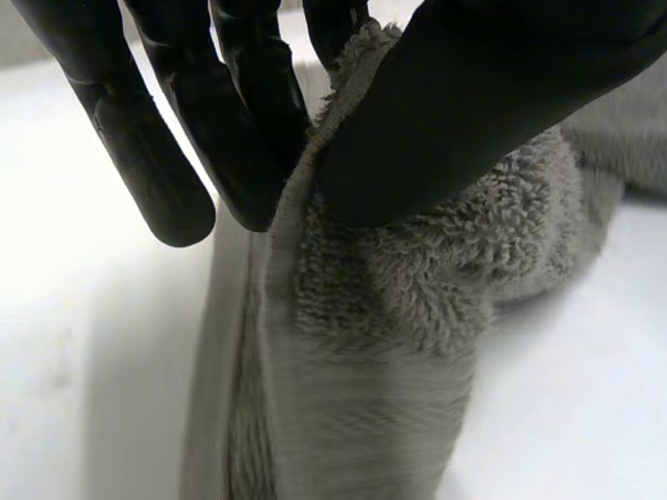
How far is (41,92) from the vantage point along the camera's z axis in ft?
1.617

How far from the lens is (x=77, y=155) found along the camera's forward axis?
1.130ft

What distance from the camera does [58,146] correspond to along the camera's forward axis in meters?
0.363

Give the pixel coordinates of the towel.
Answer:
(421, 272)

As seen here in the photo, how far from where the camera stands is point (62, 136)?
0.380 m

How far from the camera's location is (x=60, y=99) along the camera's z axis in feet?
1.530

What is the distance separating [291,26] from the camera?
1.997 feet
